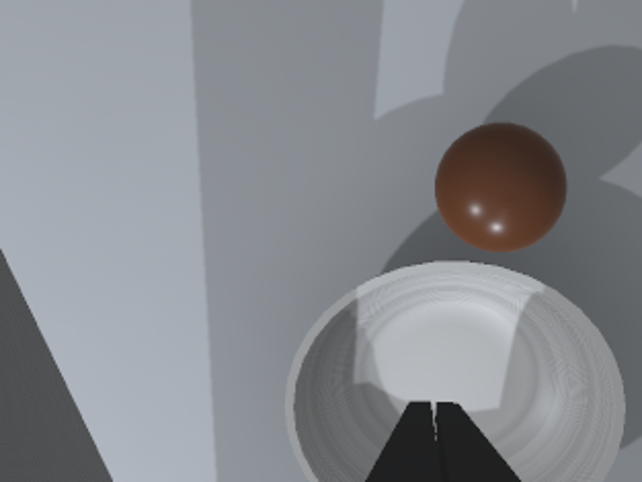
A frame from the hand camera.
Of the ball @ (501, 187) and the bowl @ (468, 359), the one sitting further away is the bowl.
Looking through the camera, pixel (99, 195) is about 22 centimeters away.
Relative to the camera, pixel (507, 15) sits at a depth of 18 centimeters.
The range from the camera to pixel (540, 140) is 16 centimeters.
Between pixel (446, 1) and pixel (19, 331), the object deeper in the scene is pixel (19, 331).
